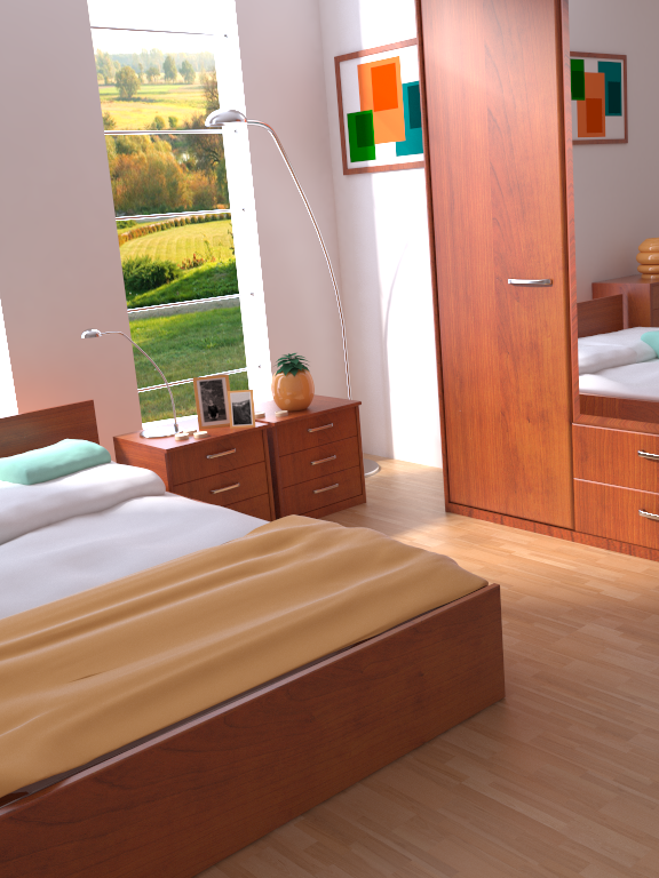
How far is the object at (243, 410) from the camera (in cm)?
374.5
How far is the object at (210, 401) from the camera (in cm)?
378.3
